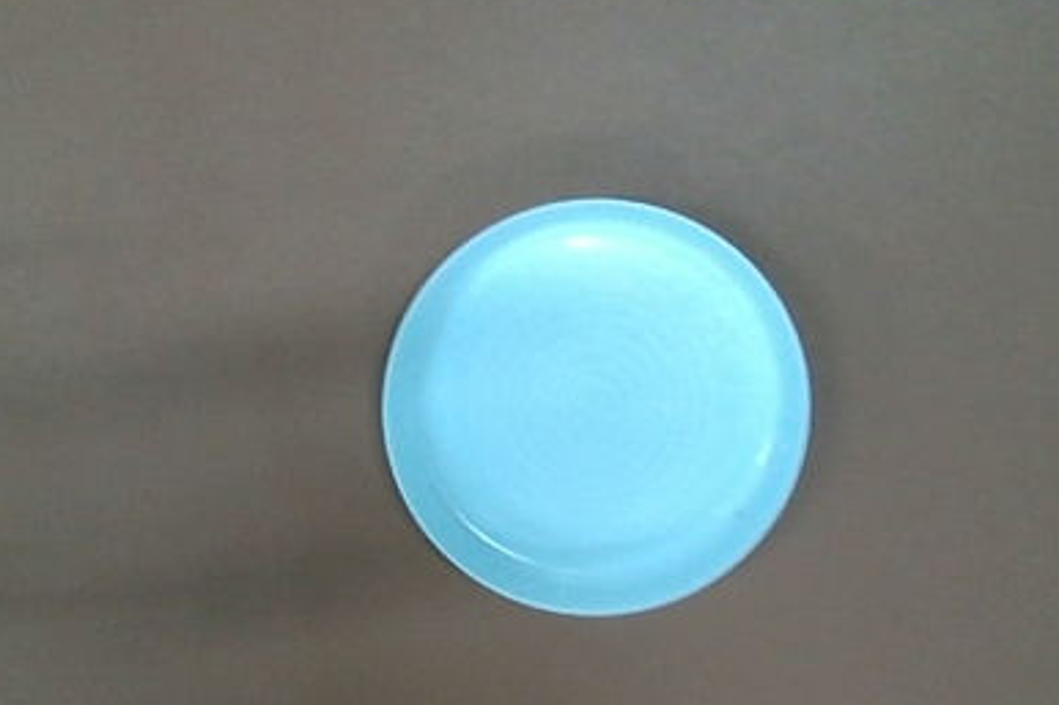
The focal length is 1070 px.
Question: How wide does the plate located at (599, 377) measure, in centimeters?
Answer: About 18.7 cm.

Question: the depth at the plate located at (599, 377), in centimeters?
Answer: Depth: 47.7 cm.

